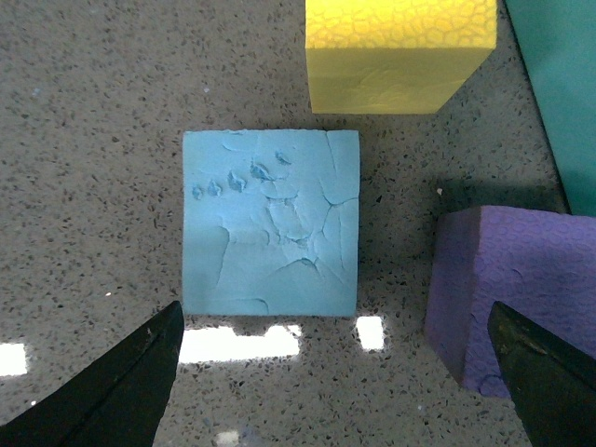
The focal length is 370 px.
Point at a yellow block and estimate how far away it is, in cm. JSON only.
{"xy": [384, 56], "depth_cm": 11.4}
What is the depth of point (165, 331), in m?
0.086
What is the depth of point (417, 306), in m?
0.165
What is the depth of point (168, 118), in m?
0.174
